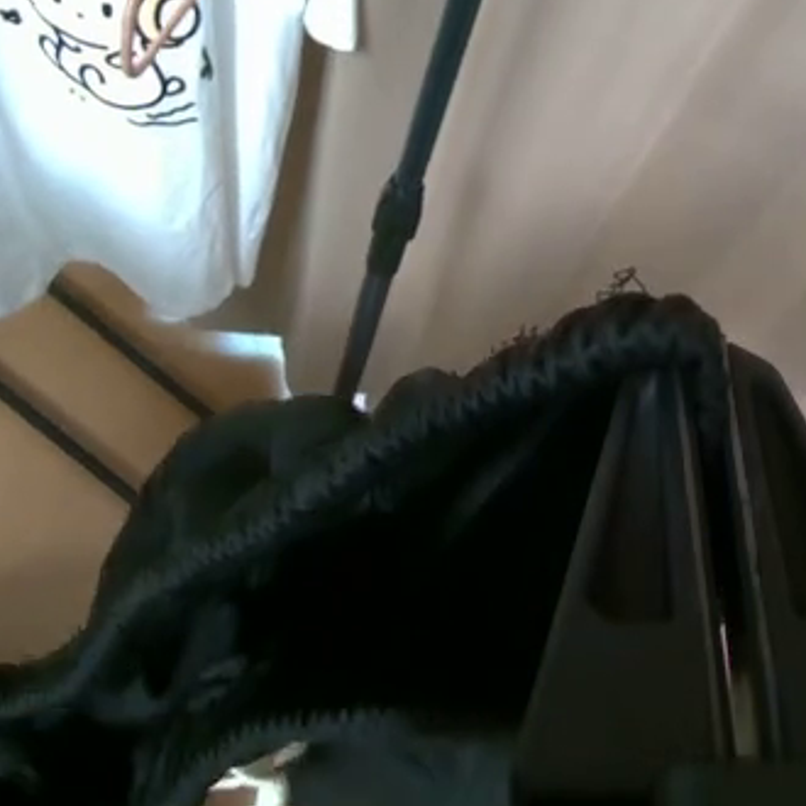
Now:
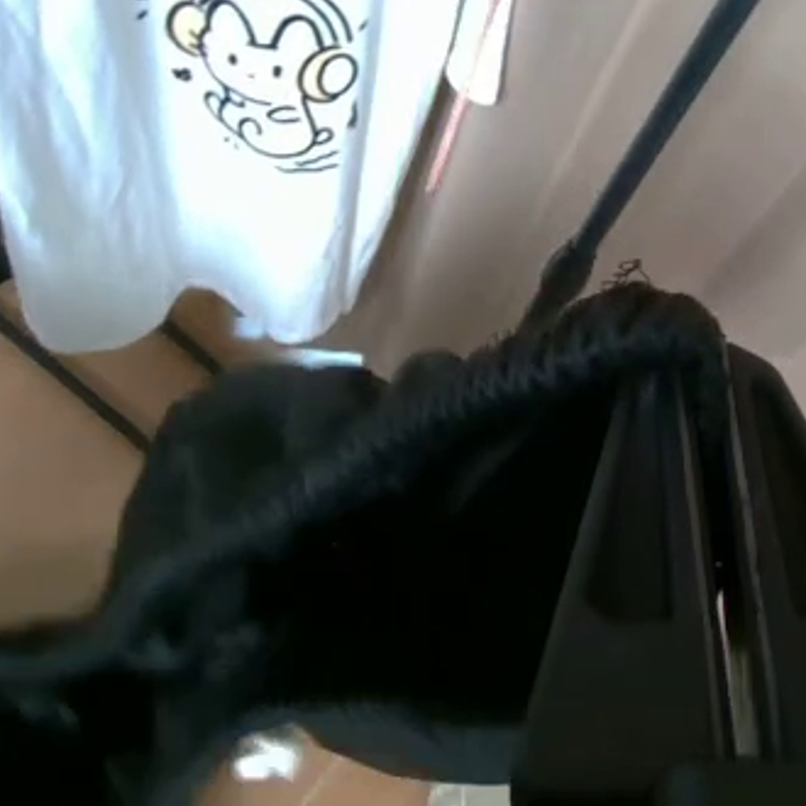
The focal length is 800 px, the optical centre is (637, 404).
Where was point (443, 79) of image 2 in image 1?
[302, 27]
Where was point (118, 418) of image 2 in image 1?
[27, 409]
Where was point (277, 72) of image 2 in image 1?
[107, 10]
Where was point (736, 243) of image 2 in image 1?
[617, 191]
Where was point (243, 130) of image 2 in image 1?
[85, 79]
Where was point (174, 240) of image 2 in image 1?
[40, 205]
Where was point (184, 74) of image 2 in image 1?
[13, 16]
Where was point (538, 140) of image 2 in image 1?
[412, 90]
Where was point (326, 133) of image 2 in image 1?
[176, 82]
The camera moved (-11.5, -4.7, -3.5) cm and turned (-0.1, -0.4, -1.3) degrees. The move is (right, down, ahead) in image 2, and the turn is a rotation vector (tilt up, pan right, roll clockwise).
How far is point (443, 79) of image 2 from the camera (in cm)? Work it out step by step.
Match in image 1: (302, 27)
Lens distortion: small
With the camera's turn undone = (302, 27) rotated by (0.1, 0.4, 1.3) degrees = (317, 19)
Disparity in x = 317 − 443 = -126 px
Pixels from centre = 317 − 637 = -320 px
Depth = (focal length × move right − pixels from centre × move ahead) ÷ disparity = (800 × (-11.5) − (-320) × (-3.5)) ÷ (-126) = (-9200 − 1120) ÷ (-126) = -10320 ÷ (-126) = 81.9 cm
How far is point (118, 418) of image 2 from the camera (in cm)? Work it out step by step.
Match in image 1: (27, 409)
Lens distortion: too large to triangulate
Depth ≈ 121.9 cm
